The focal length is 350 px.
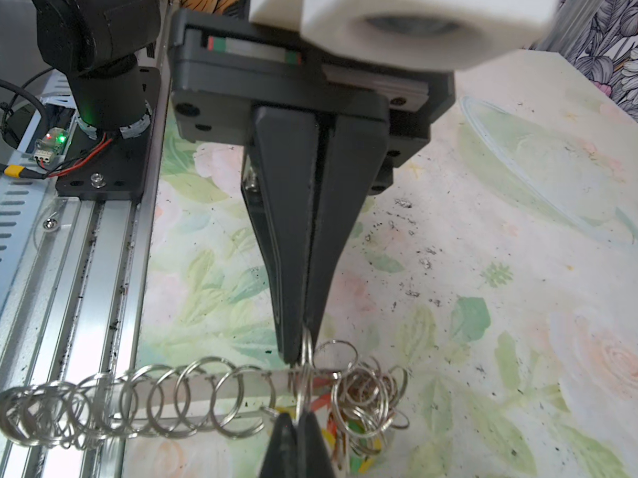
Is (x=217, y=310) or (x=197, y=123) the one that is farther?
(x=217, y=310)

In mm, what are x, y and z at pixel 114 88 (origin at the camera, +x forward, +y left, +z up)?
(291, 178, 122)

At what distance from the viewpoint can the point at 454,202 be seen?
0.392 m

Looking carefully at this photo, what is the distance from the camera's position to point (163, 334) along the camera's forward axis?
247 mm

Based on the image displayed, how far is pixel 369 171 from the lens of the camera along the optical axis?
0.122m

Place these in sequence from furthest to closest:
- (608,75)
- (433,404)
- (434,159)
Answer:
1. (608,75)
2. (434,159)
3. (433,404)

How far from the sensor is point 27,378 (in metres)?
0.213

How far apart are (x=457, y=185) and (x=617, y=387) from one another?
21.5cm

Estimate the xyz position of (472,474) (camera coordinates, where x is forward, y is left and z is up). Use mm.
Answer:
(238, -98, -142)

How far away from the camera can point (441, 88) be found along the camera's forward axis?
0.433 ft

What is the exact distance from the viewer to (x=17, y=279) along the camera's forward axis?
247mm

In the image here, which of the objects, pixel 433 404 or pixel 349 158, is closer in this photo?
pixel 349 158

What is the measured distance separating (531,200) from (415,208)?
150 mm

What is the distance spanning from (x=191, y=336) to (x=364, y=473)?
0.464 ft

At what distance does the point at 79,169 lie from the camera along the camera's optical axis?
303 mm

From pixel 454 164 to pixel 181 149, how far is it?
31.4 centimetres

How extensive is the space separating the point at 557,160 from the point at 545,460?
36.3 cm

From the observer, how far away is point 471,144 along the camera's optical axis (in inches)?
18.28

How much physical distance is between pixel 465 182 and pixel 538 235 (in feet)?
0.291

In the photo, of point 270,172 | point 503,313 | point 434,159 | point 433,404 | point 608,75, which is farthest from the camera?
point 608,75

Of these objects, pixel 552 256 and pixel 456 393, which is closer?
pixel 456 393

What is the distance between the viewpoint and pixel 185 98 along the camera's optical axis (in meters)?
0.106

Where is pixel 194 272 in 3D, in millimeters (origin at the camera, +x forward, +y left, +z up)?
(280, 102, -25)
